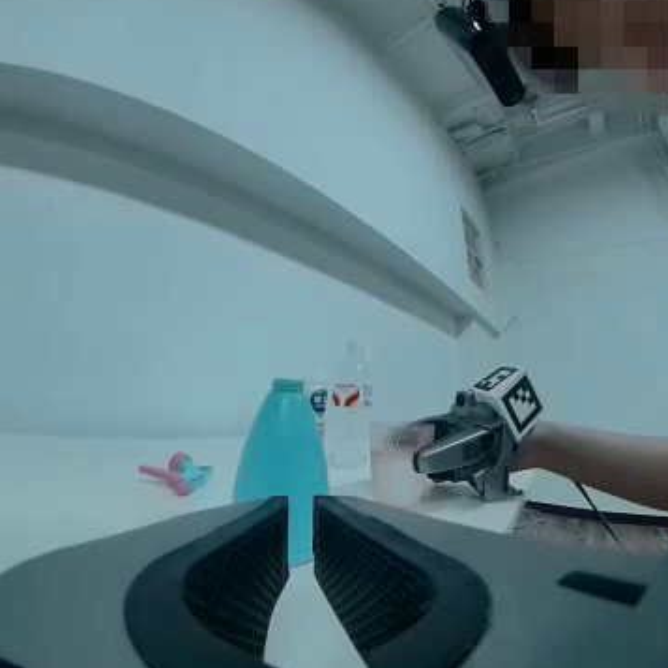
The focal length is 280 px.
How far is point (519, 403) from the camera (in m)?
0.28
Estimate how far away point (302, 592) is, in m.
0.15
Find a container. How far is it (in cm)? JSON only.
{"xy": [283, 438], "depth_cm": 20.9}
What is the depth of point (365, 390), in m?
0.48
